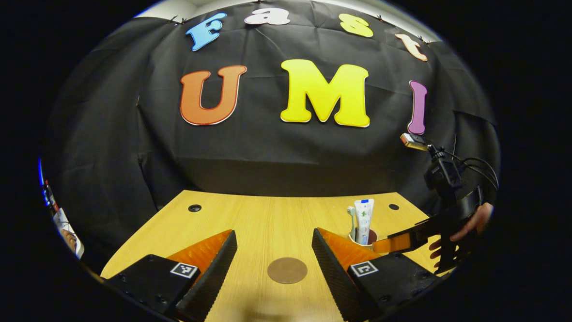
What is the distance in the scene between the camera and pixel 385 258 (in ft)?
0.212

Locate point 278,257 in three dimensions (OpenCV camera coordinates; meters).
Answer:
(-0.015, 0.257, 0.298)

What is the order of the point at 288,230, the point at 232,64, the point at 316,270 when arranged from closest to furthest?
the point at 316,270
the point at 288,230
the point at 232,64

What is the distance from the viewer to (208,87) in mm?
486

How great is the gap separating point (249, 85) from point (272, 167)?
35.7 centimetres

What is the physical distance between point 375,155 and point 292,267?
22.15 inches

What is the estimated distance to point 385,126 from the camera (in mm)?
548

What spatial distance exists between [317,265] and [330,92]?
0.609 metres

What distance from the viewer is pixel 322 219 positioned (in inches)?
18.07

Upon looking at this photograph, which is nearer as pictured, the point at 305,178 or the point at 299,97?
the point at 299,97

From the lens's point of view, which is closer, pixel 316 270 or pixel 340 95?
pixel 316 270

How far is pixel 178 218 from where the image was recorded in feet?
1.234

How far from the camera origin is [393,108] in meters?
0.514

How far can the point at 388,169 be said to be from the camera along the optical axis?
0.602 meters

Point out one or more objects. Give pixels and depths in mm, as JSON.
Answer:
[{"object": "cup", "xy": [366, 238], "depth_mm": 283}, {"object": "coaster", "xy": [287, 270], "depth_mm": 259}]

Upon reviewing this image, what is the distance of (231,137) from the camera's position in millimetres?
532

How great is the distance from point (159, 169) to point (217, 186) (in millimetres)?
309

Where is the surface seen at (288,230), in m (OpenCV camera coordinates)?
(0.009, 0.225, 0.406)
